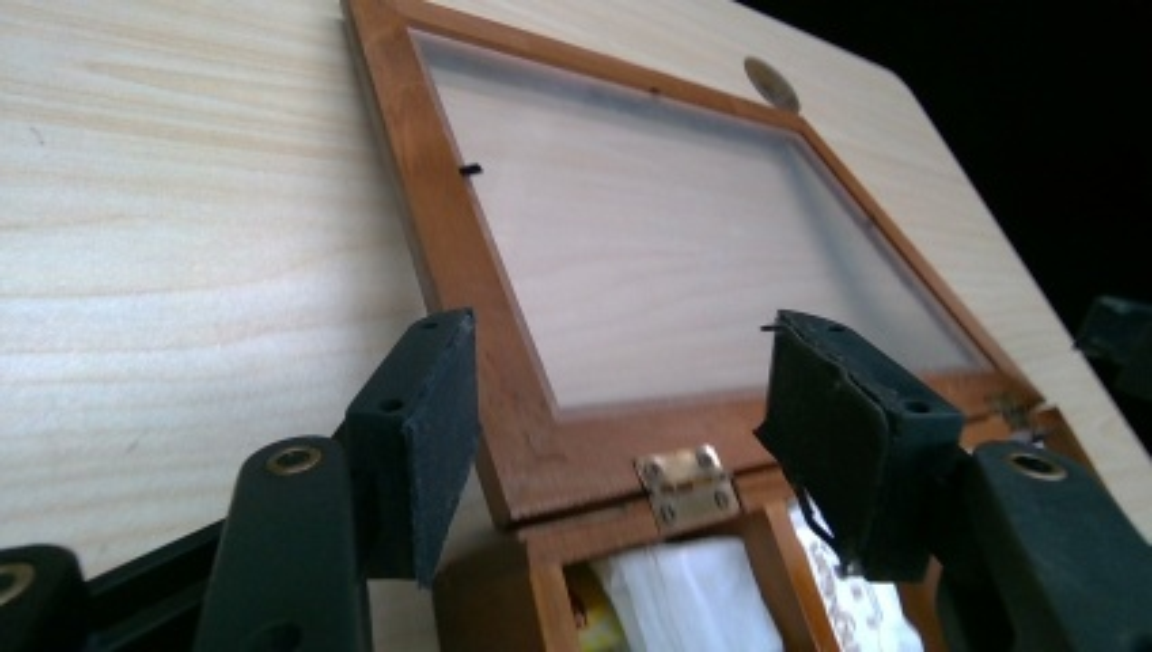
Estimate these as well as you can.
What does the brass hinge at (686, 479) measure across in inches?
0.6 in.
Checking: how far is the brass hinge at (686, 479) from my camera right now in inches?
5.1 in.
